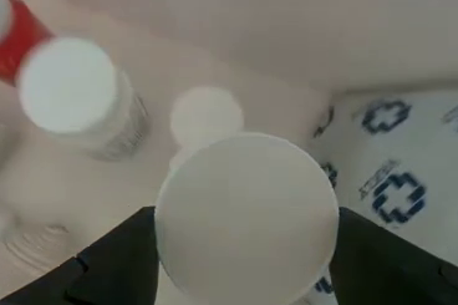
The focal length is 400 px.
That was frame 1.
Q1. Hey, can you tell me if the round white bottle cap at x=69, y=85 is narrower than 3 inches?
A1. Yes

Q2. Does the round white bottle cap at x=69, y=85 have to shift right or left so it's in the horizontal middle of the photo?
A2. right

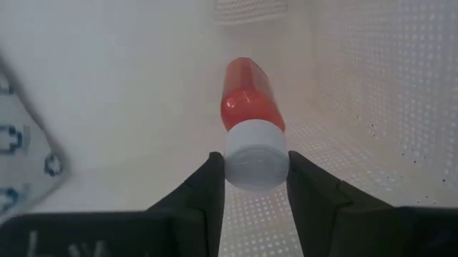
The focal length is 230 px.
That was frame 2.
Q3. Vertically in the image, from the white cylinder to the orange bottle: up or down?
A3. up

